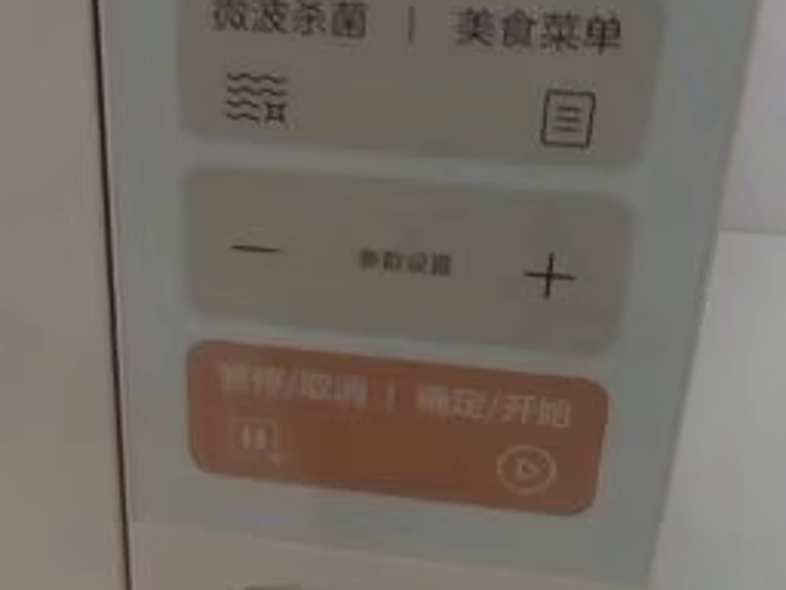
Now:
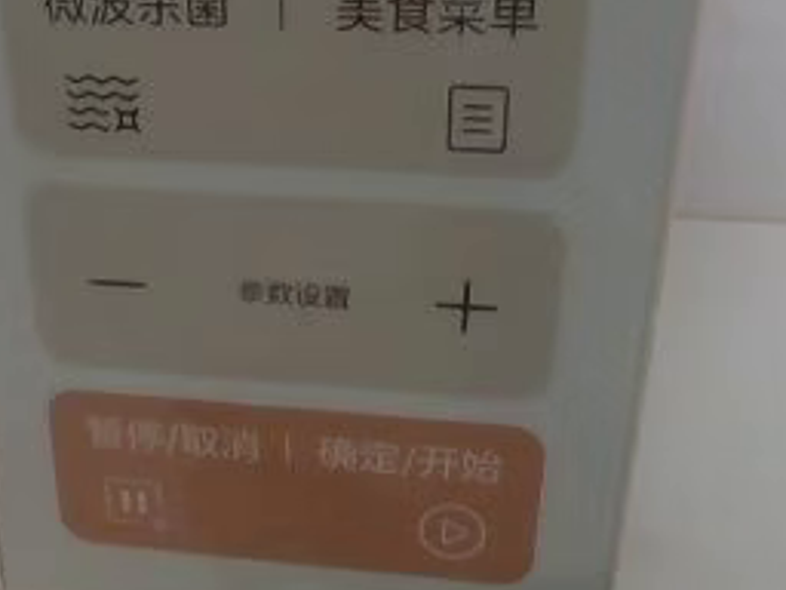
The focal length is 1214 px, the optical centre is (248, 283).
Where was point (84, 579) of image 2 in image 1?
[204, 506]
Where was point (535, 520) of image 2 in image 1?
[598, 460]
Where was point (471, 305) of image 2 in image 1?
[554, 274]
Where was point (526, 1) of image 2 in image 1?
[613, 24]
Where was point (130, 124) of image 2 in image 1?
[277, 115]
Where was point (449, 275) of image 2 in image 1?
[537, 248]
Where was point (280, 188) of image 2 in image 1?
[400, 172]
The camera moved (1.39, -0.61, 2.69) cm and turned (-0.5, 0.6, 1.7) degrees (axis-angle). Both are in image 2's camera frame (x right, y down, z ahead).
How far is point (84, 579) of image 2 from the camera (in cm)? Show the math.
Same point in image 1: (204, 506)
Lens distortion: small
With the camera's turn undone = (204, 506) rotated by (0.5, -0.6, -1.7) degrees = (198, 497)
Disparity in x = 198 − 84 = 114 px
Pixels from centre = 198 − 248 = -50 px
Depth = (focal length × move right − pixels from centre × move ahead) / disparity = (1214 × 1.39 − (-50) × 2.69) / 114 = (1687.46 − (-134.5)) / 114 = 1821.96 / 114 = 16.0 cm
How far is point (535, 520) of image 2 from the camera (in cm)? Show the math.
Same point in image 1: (598, 460)
Lens distortion: small
With the camera's turn undone = (598, 460) rotated by (0.5, -0.6, -1.7) degrees = (589, 438)
Disparity in y = 438 − 520 = -82 px
Pixels from centre = 438 − 283 = 155 px
Depth = (focal length × move down − pixels from centre × move ahead) / disparity = (1214 × (-0.61) − 155 × 2.69) / (-82) = (-740.54 − 416.95) / (-82) = -1157.49 / (-82) = 14.1 cm
